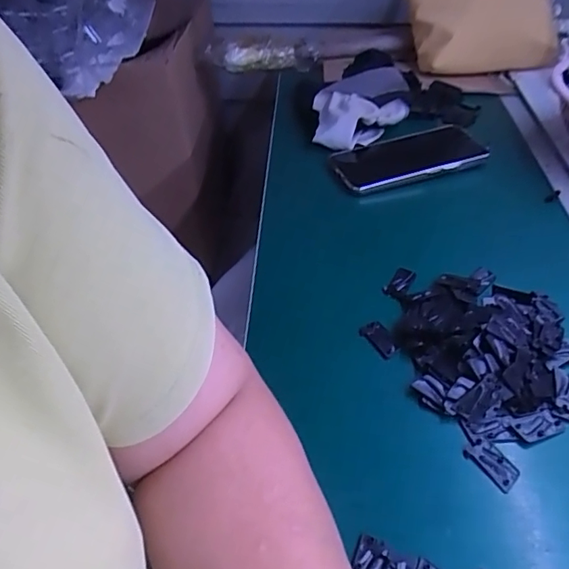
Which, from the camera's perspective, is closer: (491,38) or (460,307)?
(460,307)

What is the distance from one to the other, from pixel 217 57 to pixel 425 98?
32.8 cm

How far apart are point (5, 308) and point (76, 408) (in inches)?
1.79

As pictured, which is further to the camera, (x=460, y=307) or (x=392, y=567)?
(x=460, y=307)

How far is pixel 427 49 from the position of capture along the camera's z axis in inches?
27.76

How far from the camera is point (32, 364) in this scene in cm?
17.3

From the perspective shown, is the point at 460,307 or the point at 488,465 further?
the point at 460,307

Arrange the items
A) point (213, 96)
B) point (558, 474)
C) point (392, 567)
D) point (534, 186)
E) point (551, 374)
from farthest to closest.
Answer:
point (213, 96)
point (534, 186)
point (551, 374)
point (558, 474)
point (392, 567)

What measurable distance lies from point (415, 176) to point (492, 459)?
310mm

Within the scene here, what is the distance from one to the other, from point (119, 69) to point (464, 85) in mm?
467

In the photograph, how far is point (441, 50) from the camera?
0.70m

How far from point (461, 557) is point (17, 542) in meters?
0.23

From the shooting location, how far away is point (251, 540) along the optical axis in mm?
229

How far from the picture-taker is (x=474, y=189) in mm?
552

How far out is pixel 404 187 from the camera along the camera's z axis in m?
0.55

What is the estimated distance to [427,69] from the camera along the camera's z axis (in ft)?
2.42

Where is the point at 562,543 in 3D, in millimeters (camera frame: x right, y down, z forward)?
(156, 145, 299)

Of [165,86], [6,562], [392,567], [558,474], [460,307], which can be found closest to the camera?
[6,562]

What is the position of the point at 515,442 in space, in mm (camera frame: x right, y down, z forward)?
(149, 102, 343)

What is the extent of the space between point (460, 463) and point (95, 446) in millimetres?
237

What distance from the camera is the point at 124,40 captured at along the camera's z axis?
767 millimetres

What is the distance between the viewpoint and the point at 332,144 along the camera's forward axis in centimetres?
60.2

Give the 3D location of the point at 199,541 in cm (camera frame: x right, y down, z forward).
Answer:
(-3.7, 11.2, 23.2)
